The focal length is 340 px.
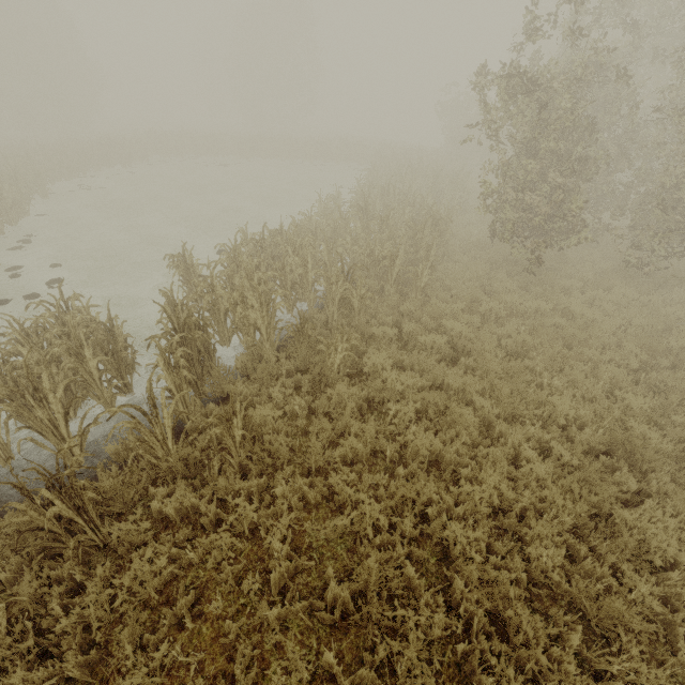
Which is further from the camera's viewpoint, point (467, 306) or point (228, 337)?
point (467, 306)

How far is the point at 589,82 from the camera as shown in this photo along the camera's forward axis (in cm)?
920

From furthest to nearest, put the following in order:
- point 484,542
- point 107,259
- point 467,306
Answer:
point 107,259 > point 467,306 > point 484,542

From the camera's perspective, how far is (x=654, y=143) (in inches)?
427

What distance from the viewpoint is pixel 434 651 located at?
10.6ft

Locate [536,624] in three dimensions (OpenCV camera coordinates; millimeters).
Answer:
(1910, 2773, 3367)

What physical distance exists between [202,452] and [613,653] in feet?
17.5

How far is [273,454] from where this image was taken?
535cm

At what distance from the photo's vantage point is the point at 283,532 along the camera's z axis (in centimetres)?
418

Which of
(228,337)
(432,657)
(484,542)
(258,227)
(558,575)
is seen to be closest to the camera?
(432,657)

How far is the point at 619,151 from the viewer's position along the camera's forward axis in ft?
37.4

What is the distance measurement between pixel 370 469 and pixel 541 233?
9713 millimetres

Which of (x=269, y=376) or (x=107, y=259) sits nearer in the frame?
(x=269, y=376)

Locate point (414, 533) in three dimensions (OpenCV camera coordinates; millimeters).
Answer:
(934, 2471, 4430)

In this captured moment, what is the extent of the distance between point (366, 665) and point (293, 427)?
326cm

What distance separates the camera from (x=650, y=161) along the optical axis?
487 inches

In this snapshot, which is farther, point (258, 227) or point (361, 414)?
point (258, 227)

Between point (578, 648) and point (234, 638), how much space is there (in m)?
3.49

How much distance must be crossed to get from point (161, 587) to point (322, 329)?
5414 mm

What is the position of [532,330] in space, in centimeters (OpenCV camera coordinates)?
(440, -28, 793)

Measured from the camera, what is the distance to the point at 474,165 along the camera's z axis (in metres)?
26.5

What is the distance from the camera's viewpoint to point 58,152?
20.5 meters
